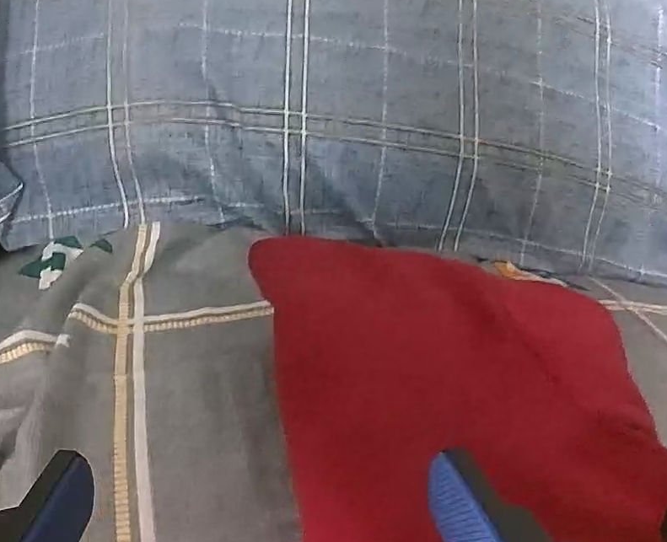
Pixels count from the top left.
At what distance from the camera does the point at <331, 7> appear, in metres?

approximately 0.412 metres

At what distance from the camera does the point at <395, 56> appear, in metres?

approximately 0.428 metres

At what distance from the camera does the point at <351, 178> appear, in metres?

approximately 0.442 metres

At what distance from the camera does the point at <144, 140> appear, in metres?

approximately 0.398 metres

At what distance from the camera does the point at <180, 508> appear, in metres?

approximately 0.207 metres

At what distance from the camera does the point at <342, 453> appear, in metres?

approximately 0.175 metres

